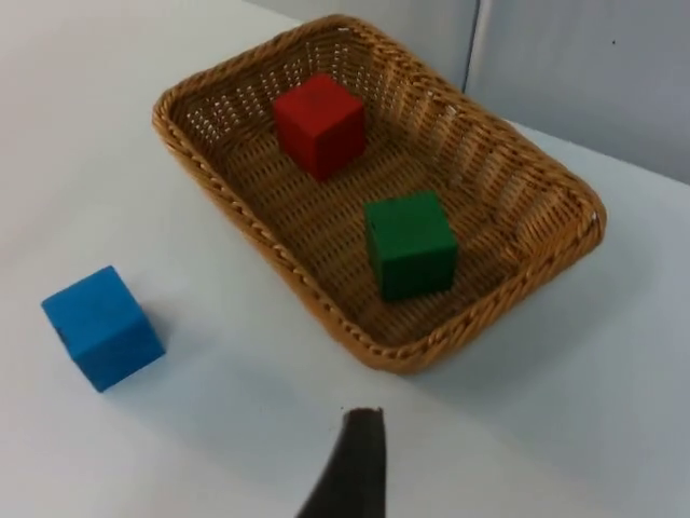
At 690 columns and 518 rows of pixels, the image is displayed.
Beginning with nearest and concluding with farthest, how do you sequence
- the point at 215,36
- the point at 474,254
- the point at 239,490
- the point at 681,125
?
the point at 239,490
the point at 474,254
the point at 681,125
the point at 215,36

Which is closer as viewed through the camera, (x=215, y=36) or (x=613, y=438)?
(x=613, y=438)

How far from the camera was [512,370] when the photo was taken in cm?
43.1

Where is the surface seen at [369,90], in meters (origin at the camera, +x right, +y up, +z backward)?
(0.021, 0.156, -0.546)

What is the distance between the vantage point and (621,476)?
1.284 ft

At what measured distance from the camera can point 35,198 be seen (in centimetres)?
52.2

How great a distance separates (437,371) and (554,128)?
0.27m

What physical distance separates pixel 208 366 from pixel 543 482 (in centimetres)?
22.2

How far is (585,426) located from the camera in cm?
40.9

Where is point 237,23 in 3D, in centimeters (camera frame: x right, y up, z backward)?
(-10.3, 24.7, -64.0)

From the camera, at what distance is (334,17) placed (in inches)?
20.97

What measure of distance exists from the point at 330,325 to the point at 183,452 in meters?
0.12

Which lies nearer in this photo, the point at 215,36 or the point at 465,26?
the point at 465,26

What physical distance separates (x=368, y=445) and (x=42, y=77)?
1.999ft

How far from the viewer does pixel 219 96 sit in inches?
19.95

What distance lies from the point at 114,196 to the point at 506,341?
31.9 cm

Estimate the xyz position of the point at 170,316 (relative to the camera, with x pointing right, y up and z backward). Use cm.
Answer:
(-12.1, -2.7, -45.9)

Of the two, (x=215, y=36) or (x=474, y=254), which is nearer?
(x=474, y=254)

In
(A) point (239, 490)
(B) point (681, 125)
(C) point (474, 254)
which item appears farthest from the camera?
(B) point (681, 125)

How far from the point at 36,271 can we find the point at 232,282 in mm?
144

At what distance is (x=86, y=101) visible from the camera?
1.910 ft

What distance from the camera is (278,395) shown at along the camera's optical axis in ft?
1.39

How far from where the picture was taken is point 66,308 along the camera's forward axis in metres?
0.41
